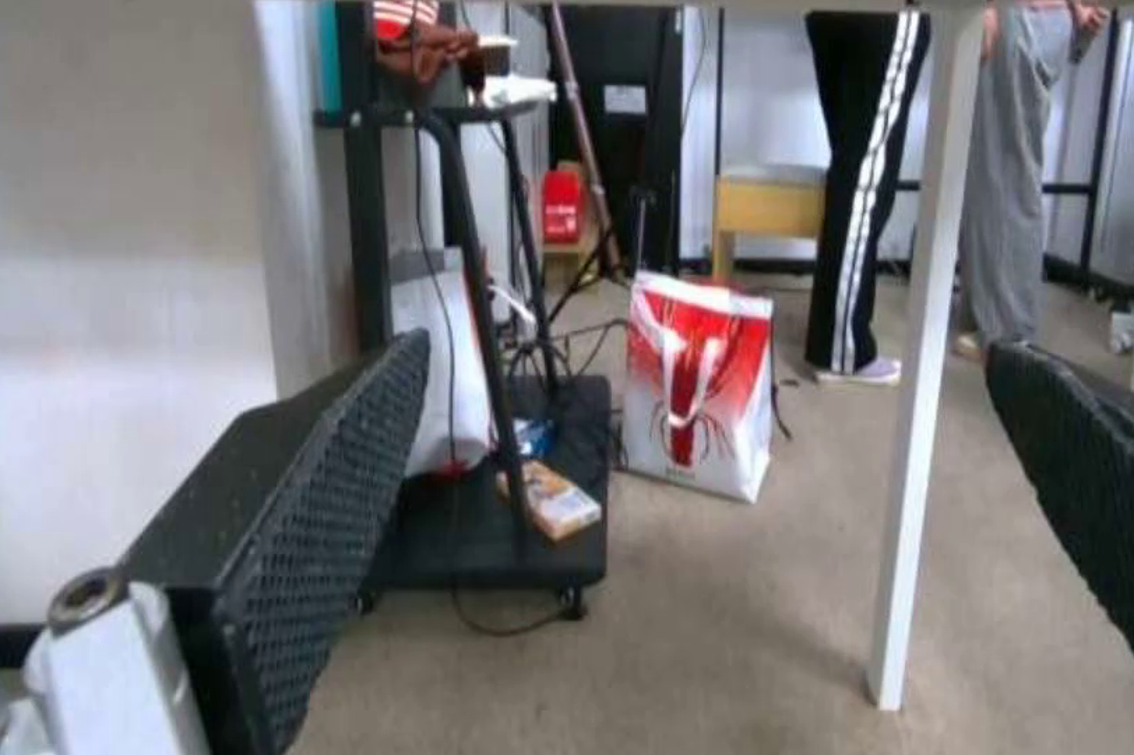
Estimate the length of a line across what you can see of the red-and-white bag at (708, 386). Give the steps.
Physical size: about 29.7 cm
Opposite edges: (625, 383), (772, 390)
Size in the image = sqrt((772 - 625)^2 + (390 - 383)^2) = 147 px
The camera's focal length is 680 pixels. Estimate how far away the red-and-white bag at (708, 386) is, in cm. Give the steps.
Depth = focal length * physical size / size in the image = 680 * 29.7 / 147 = 137.4 cm
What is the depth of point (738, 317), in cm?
129.3
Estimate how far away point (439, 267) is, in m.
1.135
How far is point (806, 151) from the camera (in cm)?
289.2
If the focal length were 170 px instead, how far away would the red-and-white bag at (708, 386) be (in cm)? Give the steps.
Depth = focal length * physical size / size in the image = 170 * 29.7 / 147 = 34.3 cm
